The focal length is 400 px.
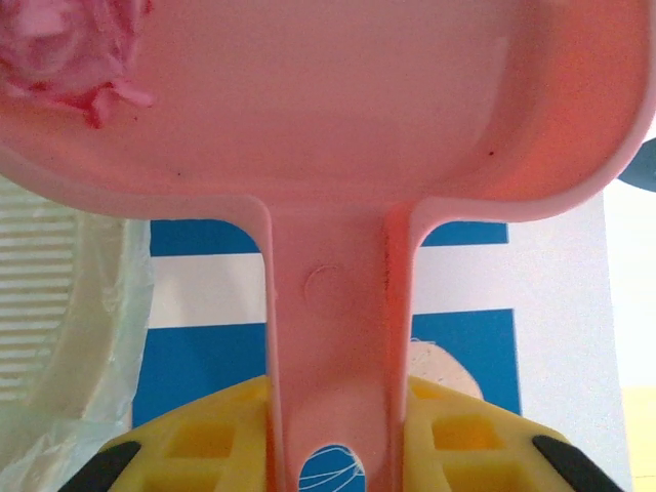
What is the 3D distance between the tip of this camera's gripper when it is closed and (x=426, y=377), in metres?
0.610

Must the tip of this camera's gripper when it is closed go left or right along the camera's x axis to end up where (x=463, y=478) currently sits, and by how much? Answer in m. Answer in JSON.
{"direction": "right", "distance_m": 0.018}

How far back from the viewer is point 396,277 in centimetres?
7.2

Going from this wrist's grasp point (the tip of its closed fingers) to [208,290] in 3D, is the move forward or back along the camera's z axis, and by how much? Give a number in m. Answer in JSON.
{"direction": "forward", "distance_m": 0.545}

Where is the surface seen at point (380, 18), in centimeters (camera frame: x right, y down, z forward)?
(1.4, -6.0, 10.5)

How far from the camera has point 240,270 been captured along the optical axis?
25.47 inches

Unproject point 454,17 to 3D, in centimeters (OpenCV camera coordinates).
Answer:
(3.4, -6.2, 10.8)

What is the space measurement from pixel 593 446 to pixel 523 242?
360 millimetres

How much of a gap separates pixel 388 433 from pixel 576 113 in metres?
0.088

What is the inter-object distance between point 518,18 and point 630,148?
5.1 centimetres

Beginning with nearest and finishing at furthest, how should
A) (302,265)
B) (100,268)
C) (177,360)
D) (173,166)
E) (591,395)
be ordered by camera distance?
1. (302,265)
2. (173,166)
3. (100,268)
4. (177,360)
5. (591,395)

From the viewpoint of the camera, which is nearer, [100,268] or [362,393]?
[362,393]

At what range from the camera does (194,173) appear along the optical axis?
9.7 cm

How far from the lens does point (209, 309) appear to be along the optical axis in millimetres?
636

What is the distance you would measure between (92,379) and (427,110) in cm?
14.9

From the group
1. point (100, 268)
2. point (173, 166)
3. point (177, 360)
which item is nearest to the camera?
point (173, 166)

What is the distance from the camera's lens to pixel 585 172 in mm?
83

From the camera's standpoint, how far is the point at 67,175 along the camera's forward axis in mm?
65

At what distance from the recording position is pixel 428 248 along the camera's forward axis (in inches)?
26.68

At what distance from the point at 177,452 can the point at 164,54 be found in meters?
0.087

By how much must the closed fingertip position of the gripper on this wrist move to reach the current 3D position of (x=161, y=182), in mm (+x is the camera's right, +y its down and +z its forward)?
(-41, -49, 0)

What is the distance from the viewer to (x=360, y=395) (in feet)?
0.246

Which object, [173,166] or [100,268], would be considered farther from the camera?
[100,268]

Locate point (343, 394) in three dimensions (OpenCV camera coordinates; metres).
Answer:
(0.003, 0.028, 0.074)

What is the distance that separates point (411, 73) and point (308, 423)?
89mm

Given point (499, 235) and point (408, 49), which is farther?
point (499, 235)

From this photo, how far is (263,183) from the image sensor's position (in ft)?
0.322
